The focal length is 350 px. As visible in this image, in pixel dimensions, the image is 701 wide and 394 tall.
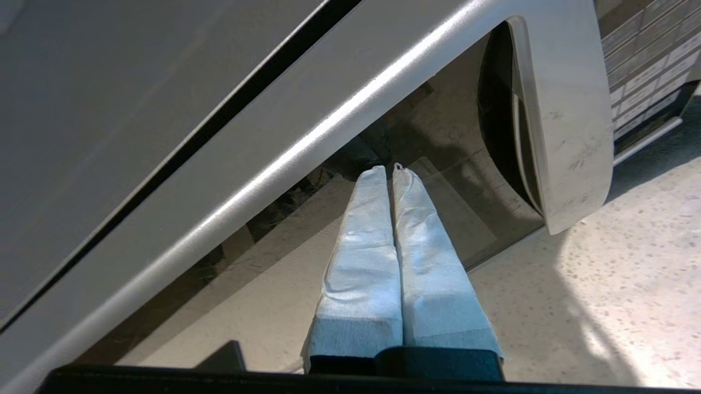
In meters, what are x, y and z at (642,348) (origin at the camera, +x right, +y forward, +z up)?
(0.218, 0.257, -0.112)

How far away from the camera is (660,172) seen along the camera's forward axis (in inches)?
10.98

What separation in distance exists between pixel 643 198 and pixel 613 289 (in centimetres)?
7.9

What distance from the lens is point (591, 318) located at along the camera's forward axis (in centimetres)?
27.8

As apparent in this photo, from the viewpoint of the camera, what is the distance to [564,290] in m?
0.293

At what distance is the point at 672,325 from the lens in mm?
253

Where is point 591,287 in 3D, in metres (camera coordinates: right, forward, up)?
(0.197, 0.284, -0.073)

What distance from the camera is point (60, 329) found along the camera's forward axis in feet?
0.427

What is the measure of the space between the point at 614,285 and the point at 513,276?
0.075 meters

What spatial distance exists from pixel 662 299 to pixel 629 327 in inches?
1.24

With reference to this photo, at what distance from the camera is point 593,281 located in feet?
0.931

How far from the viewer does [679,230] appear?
0.869 ft

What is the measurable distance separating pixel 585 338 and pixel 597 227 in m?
0.092

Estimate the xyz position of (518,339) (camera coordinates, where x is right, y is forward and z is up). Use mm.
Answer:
(145, 300, -122)

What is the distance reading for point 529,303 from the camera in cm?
30.3

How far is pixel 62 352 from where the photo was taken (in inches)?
5.23

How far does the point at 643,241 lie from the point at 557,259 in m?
0.063
